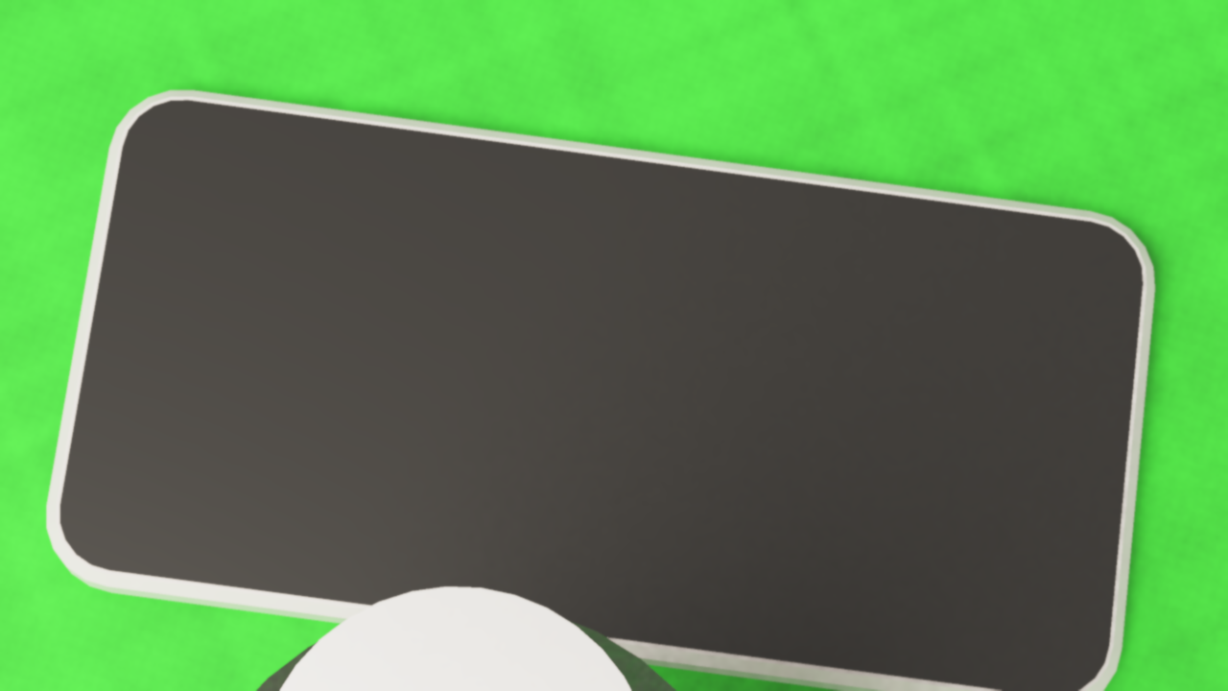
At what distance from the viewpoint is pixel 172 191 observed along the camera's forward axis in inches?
19.25

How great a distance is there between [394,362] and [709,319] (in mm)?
47

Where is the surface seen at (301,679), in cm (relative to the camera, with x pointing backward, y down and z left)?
(-24.8, 2.5, 2.3)

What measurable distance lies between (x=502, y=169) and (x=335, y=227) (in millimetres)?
26

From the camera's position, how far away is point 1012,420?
0.485 meters

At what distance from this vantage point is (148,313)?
0.484m

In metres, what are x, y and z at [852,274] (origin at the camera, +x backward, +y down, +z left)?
(-0.490, -0.011, -0.035)

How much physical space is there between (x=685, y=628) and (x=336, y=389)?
0.061 metres

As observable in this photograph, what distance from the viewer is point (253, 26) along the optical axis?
1.655ft

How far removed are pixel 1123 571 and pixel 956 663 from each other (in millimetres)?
28

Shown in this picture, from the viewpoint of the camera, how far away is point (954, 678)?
475 millimetres

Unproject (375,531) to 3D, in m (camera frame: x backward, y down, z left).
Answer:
(-0.478, 0.027, 0.034)

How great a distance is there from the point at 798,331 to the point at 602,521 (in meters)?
0.041

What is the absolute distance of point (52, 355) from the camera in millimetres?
491

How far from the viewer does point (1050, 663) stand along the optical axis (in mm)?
476

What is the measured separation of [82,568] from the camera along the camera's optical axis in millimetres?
475

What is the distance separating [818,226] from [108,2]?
0.372 feet

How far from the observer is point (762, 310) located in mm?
488
